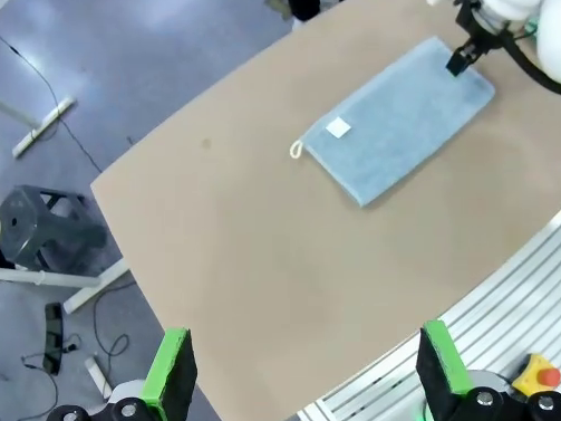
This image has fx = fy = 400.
distance camera the surface at <289, 267>
68.4 centimetres.

Estimate the real-world distance between the red button near <542, 375> and the surface at <180, 3>.
226.8 centimetres.

which is deeper the surface at <103, 401> or the red button near <542, 375>
The surface at <103, 401>.

I'm trying to figure out if the surface at <410, 121> or the surface at <83, 203> is closer to the camera. Which?
The surface at <410, 121>.

I'd like the distance from the camera to the surface at <142, 264>.
73.9 centimetres.

Determine whether the surface at <180, 3> is located at a distance greater than 100 centimetres from the camera.
Yep.

